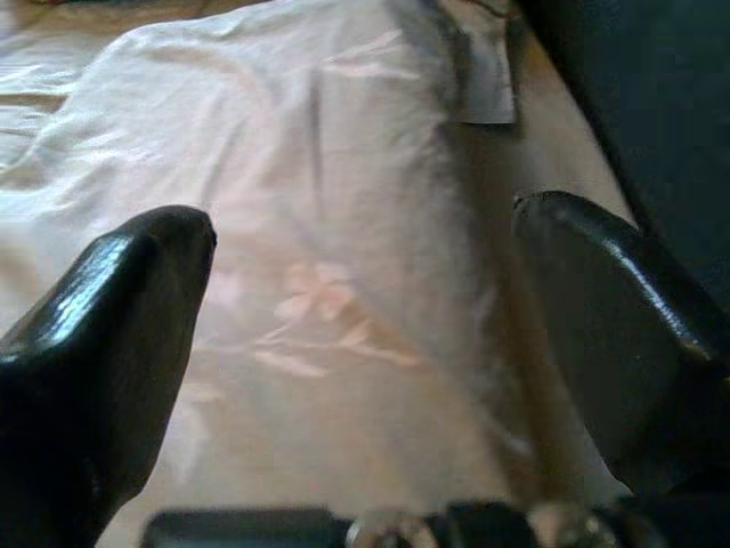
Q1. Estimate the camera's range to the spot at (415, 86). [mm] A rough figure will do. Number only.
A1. 338

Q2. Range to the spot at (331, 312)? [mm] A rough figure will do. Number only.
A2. 212

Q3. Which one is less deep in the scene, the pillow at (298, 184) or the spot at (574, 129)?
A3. pillow at (298, 184)

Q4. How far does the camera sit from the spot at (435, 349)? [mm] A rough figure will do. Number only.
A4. 200

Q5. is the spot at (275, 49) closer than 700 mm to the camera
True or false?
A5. True.

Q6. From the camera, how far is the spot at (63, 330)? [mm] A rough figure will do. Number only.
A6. 56

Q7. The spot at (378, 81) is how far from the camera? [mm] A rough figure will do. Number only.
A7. 342

